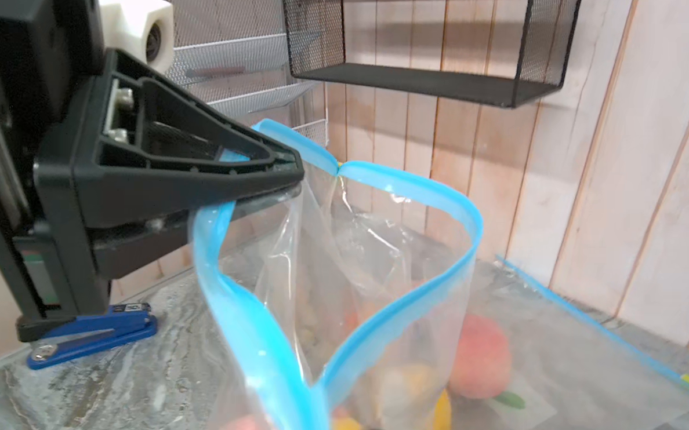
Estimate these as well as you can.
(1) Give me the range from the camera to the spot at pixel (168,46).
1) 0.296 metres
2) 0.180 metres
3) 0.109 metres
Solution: 2
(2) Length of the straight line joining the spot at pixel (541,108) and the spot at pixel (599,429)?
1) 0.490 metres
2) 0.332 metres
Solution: 2
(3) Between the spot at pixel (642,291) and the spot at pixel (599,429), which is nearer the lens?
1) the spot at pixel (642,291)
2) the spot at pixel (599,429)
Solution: 2
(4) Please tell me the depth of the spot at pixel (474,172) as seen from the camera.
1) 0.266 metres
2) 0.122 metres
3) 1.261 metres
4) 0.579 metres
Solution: 4
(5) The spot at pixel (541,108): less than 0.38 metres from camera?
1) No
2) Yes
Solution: 1
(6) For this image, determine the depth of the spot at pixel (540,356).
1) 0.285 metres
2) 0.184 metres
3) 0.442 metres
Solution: 3
